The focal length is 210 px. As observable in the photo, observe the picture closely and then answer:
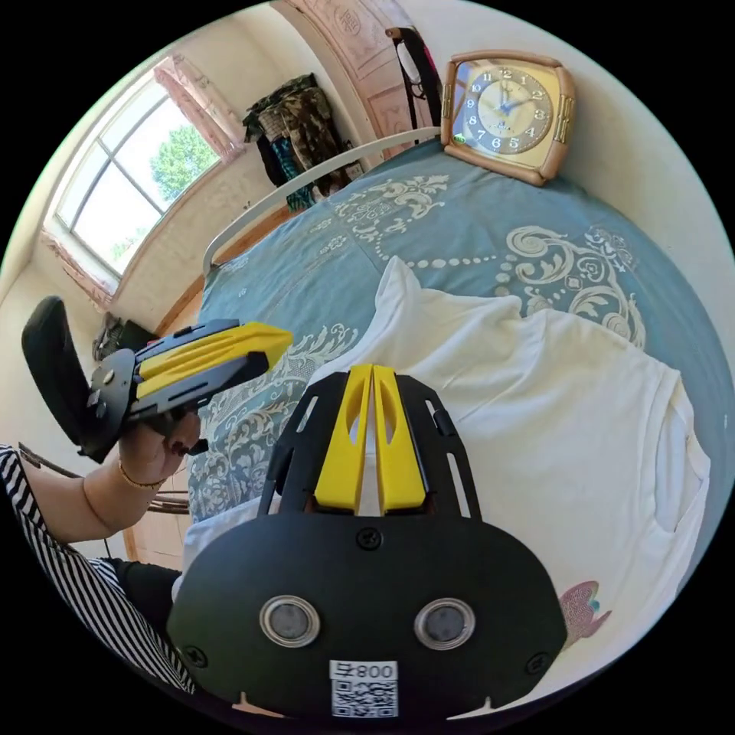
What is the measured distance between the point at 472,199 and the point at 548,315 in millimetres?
323

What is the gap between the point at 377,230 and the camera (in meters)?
0.362

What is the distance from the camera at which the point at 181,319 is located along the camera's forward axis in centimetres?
226.4

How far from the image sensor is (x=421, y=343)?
229 millimetres

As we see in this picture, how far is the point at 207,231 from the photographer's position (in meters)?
1.768

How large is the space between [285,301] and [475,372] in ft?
1.107

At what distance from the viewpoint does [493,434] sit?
0.557ft

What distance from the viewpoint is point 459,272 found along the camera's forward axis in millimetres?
262

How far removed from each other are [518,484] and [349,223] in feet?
1.740

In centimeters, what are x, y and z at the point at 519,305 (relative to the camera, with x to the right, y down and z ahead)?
(16.5, -7.8, 19.8)

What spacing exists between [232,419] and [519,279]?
1.523 ft

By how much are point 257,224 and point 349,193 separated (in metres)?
2.461

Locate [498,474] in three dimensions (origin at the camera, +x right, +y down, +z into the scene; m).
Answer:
(0.111, 0.085, 0.156)

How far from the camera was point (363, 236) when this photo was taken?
0.367 m

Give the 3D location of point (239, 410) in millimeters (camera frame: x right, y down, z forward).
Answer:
(-205, 54, 298)

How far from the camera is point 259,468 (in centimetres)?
25.0

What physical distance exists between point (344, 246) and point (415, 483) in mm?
427

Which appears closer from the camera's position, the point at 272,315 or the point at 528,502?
the point at 528,502

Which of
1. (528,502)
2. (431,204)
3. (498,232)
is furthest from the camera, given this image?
(431,204)

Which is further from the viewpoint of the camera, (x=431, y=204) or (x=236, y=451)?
(x=431, y=204)

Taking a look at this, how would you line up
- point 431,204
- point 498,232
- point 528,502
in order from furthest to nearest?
point 431,204 → point 498,232 → point 528,502

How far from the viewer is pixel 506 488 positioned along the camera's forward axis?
14.9 cm

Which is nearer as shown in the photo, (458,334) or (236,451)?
(458,334)
